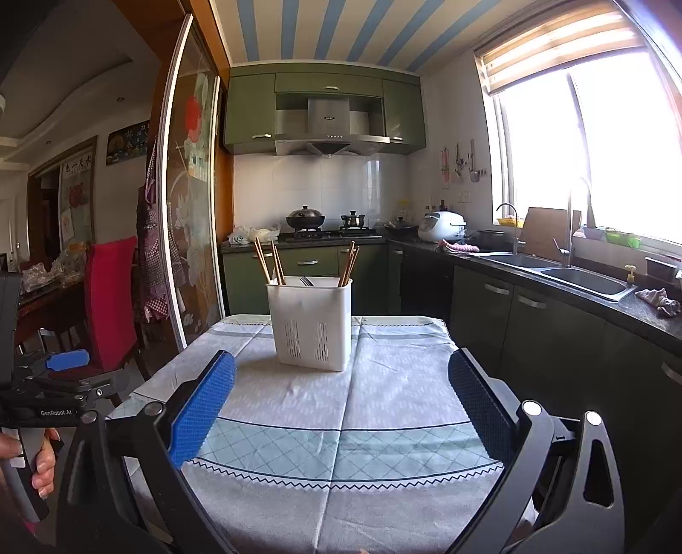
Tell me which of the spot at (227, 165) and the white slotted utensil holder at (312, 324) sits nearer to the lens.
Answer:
white slotted utensil holder at (312, 324)
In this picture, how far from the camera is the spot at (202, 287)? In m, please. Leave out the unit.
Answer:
1.42
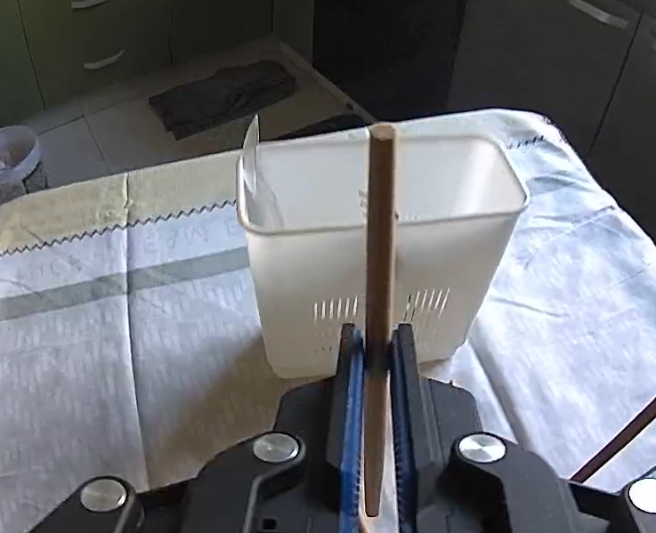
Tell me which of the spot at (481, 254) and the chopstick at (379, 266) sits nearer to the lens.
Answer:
chopstick at (379, 266)
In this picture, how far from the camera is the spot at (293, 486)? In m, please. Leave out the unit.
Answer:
0.08
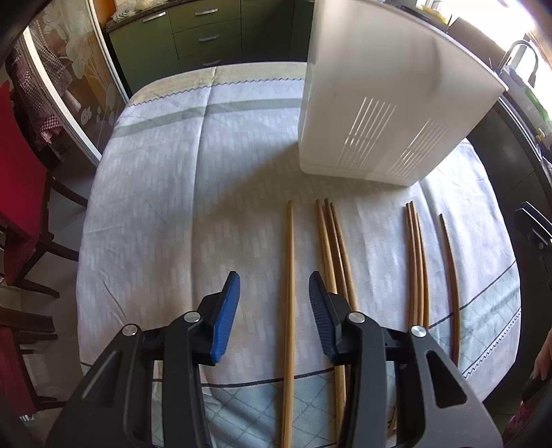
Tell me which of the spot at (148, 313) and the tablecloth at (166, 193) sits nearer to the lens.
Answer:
spot at (148, 313)
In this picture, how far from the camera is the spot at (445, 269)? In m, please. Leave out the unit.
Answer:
0.16
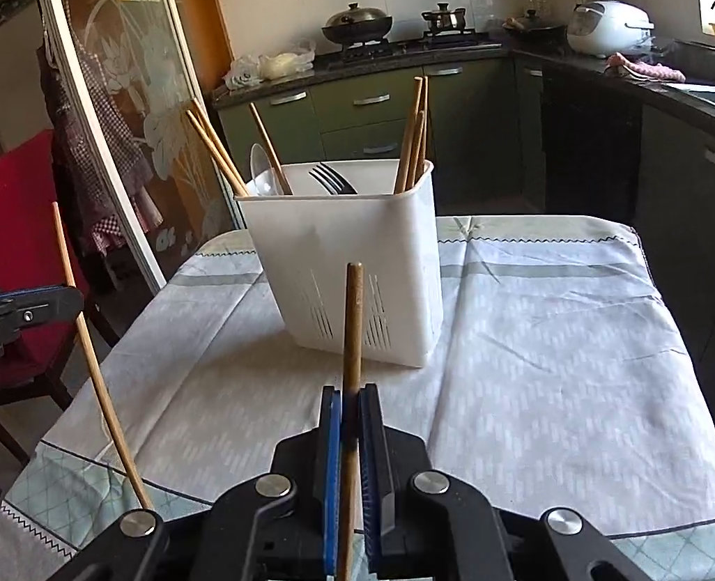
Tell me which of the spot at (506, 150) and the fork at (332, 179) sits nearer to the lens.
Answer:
fork at (332, 179)
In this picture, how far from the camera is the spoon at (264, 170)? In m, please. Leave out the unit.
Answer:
0.34
